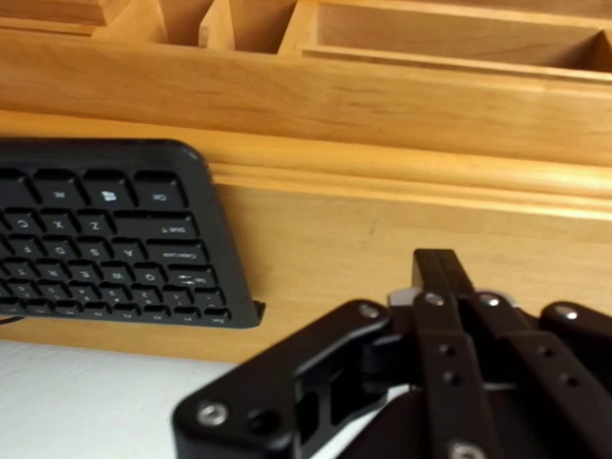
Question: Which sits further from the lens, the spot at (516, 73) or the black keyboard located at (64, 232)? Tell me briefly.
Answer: I think the spot at (516, 73).

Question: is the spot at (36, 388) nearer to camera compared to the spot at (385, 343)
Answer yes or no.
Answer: No

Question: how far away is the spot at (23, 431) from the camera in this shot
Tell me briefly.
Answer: Close to 41.1 centimetres.

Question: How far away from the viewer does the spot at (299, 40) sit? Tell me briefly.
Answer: It's roughly 37.9 centimetres from the lens.

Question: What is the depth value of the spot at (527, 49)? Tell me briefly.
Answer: The depth is 41.7 centimetres.

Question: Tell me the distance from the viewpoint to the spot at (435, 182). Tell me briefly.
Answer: I'd estimate 22.3 centimetres.

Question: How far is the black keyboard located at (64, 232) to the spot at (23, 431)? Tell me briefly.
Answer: The distance is about 26.2 centimetres.

